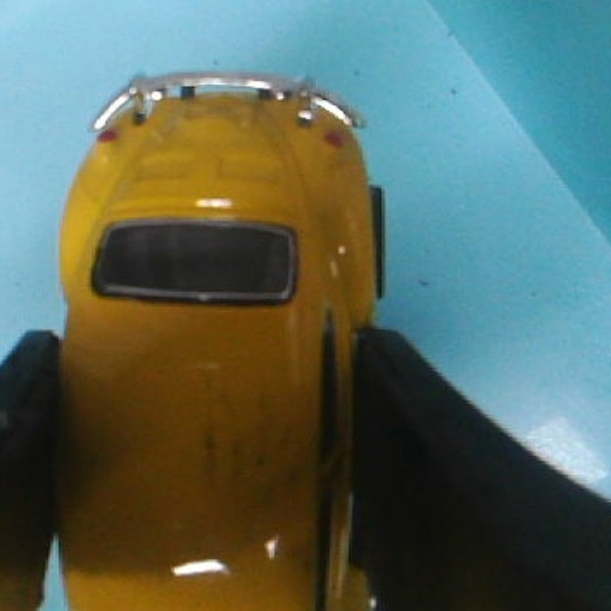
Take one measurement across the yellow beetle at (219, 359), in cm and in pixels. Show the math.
True size ≈ 3.7 cm
Edge pixels: (63, 358), (352, 360)
Apparent size = √((352 - 63)² + (360 - 358)²) = 289 px
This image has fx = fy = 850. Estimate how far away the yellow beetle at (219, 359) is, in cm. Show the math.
Distance from the camera = focal length × true size / apparent size = 850 × 3.7 / 289 = 10.9 cm
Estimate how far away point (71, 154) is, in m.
0.289
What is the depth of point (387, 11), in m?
0.276
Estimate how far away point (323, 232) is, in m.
0.112
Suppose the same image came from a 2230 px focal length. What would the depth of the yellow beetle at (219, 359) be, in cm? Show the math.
Distance from the camera = focal length × true size / apparent size = 2230 × 3.7 / 289 = 28.6 cm
